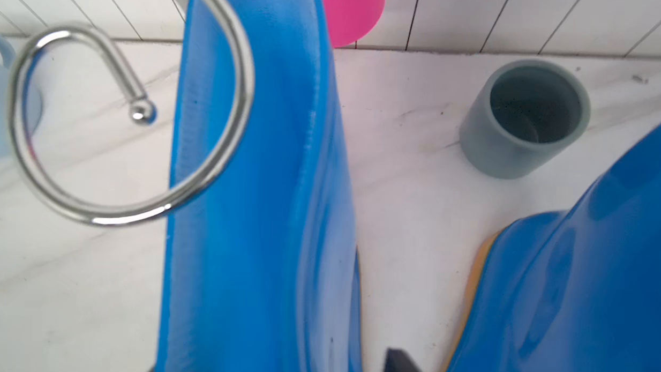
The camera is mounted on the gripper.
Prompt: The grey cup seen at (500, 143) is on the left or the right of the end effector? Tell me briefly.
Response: Pretty sure it's right.

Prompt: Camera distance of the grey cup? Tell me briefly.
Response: The depth is 0.293 m.

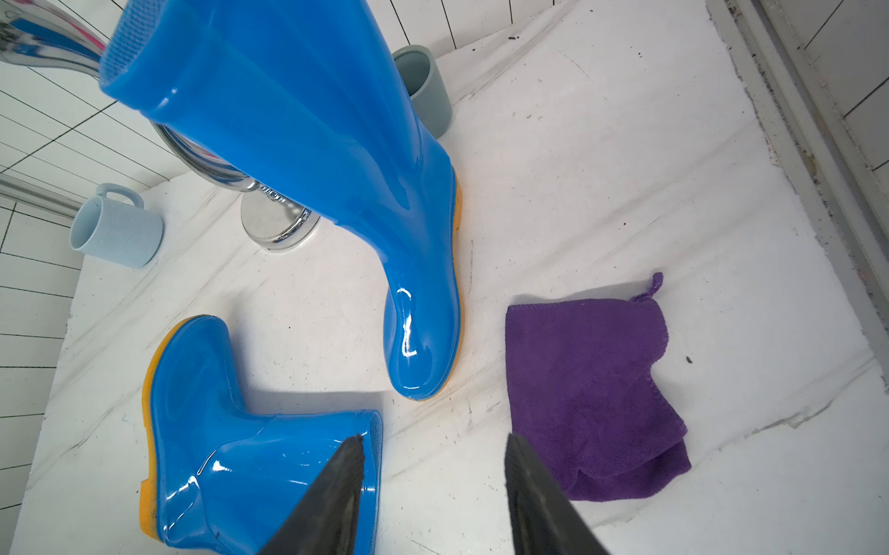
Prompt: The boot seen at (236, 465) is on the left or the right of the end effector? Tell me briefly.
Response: Pretty sure it's left.

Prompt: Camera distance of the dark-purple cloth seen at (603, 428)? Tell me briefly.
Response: The depth is 0.242 m.

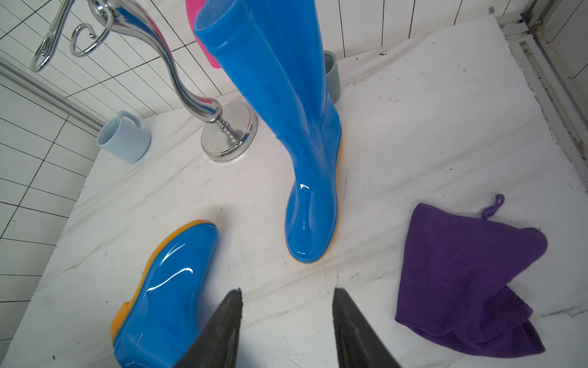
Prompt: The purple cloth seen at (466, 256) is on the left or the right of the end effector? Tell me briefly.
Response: Pretty sure it's right.

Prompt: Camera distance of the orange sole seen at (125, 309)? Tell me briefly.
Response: The depth is 0.337 m.

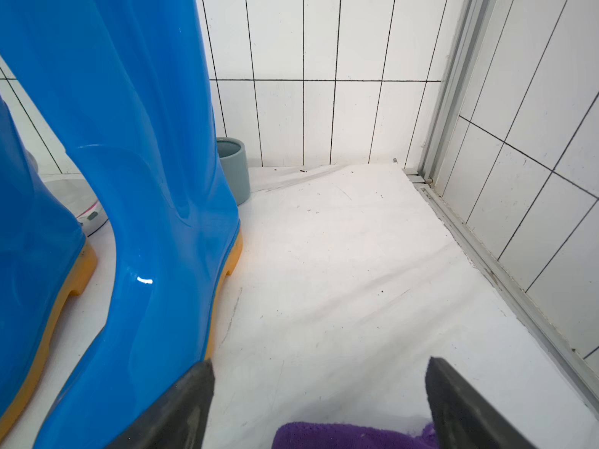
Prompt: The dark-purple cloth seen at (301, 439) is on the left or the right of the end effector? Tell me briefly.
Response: Pretty sure it's left.

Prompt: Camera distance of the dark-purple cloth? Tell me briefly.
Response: The depth is 0.155 m.

